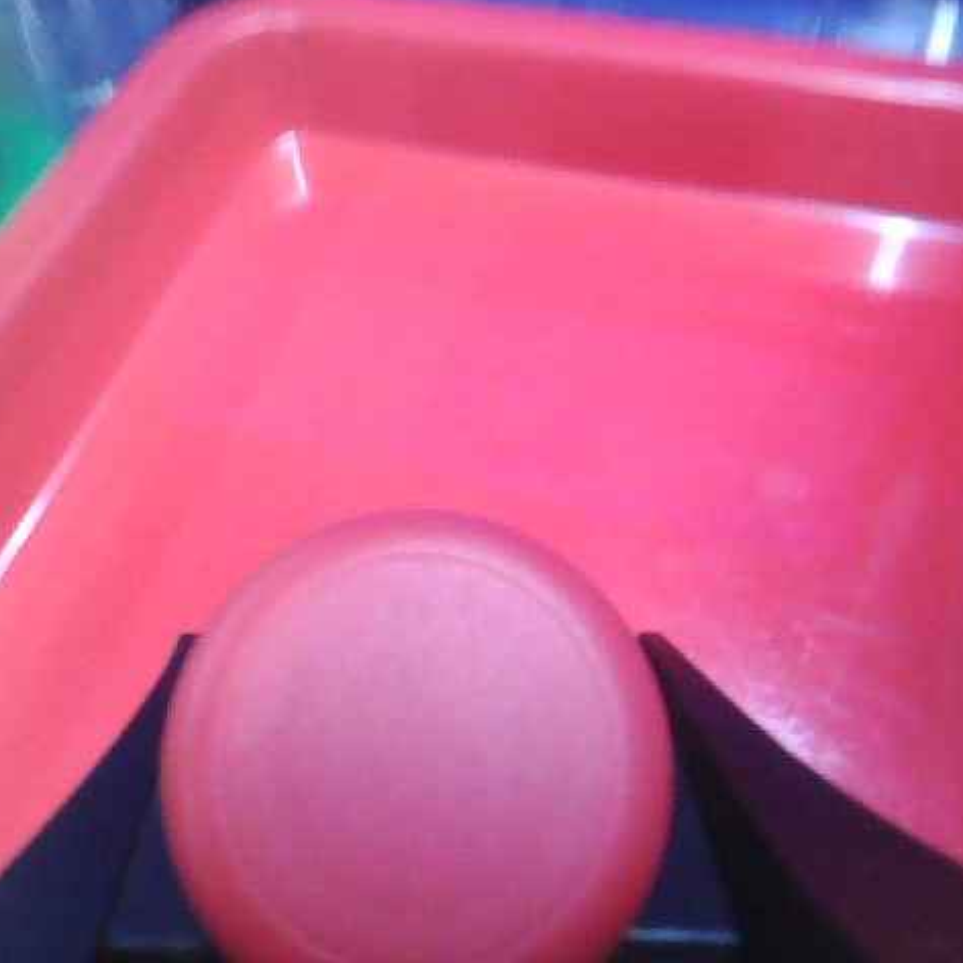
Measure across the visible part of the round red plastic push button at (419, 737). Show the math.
Physical span ≈ 4.1 cm
Edges: (166, 737), (668, 737)
Span in pixels = 668 - 166 = 502 px
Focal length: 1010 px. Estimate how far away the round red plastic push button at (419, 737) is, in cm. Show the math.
Depth = focal length * physical span / span in pixels = 1010 * 4.1 / 502 = 8.2 cm
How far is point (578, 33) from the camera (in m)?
0.236
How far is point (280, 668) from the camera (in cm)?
8.2
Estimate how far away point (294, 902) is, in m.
0.073
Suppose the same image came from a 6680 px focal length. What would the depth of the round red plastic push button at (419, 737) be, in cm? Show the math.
Depth = focal length * physical span / span in pixels = 6680 * 4.1 / 502 = 54.6 cm
